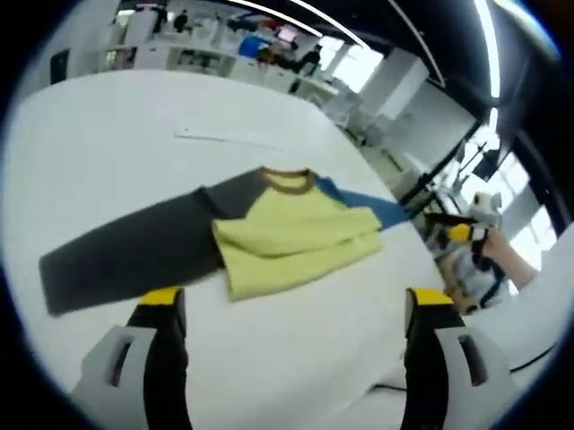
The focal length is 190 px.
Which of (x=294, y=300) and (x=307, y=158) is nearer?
(x=294, y=300)

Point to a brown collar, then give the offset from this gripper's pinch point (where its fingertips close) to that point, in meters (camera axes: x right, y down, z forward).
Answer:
[289, 183], offset (-0.008, -0.109, 0.282)

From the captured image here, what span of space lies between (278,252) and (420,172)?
202.4 cm

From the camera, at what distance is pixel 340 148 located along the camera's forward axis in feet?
2.389

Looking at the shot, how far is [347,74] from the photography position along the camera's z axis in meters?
4.359

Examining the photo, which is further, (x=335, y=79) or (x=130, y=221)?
(x=335, y=79)

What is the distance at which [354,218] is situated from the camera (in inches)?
16.71

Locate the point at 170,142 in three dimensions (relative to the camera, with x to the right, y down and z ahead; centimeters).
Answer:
(-25.6, -14.1, 31.7)

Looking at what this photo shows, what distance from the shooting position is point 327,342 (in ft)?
0.724

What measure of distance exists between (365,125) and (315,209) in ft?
11.060

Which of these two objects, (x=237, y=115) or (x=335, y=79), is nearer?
(x=237, y=115)

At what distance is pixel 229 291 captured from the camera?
213mm

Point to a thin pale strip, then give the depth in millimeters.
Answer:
(224, 137), 408 millimeters

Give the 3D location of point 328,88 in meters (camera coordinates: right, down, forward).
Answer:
(0.568, -2.024, 2.649)

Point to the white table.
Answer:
[108, 125]

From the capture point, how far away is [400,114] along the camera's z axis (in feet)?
12.902

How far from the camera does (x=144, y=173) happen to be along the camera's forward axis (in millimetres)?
246

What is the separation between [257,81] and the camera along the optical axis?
185.1cm

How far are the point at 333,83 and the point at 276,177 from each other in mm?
4226

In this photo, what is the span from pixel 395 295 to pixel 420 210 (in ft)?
4.847

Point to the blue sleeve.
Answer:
(363, 204)
